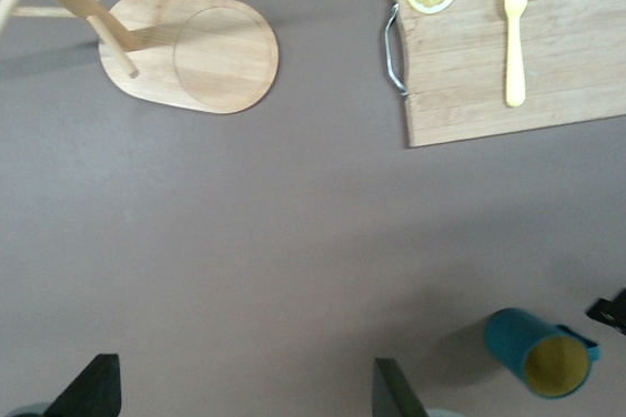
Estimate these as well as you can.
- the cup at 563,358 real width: 0.079 m
